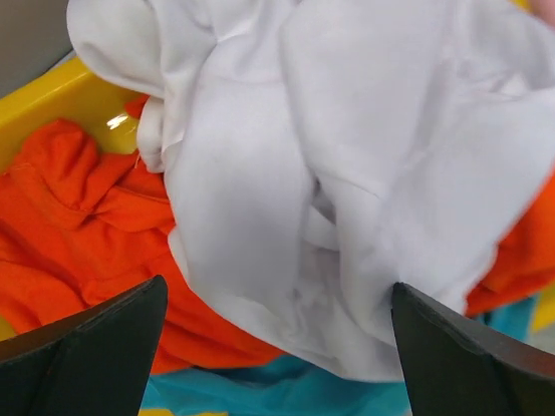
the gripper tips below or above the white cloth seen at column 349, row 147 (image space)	Below.
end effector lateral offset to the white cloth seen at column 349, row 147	Right 3cm.
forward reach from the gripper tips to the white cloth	4cm.
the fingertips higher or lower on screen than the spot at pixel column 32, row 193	Lower.
